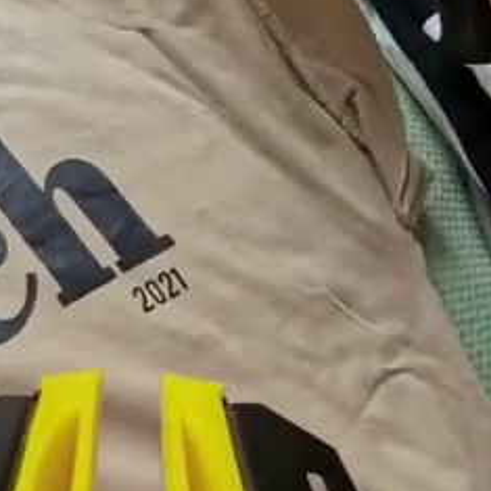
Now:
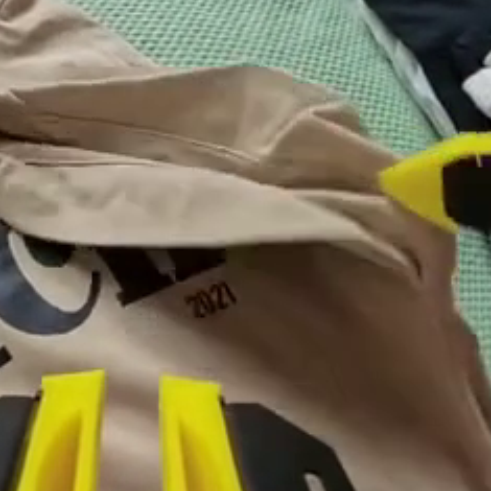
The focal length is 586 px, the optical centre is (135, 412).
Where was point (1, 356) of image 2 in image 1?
out of view
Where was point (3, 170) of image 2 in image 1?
moved
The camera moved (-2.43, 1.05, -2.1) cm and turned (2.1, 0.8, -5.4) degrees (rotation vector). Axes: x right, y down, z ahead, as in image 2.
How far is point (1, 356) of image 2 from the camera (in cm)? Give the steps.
Match in image 1: out of view, so can't triangulate
Depth by eye ≈ 24.8 cm
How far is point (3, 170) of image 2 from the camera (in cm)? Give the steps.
Match in image 1: it moved, so can't triangulate
Depth by eye ≈ 26.1 cm
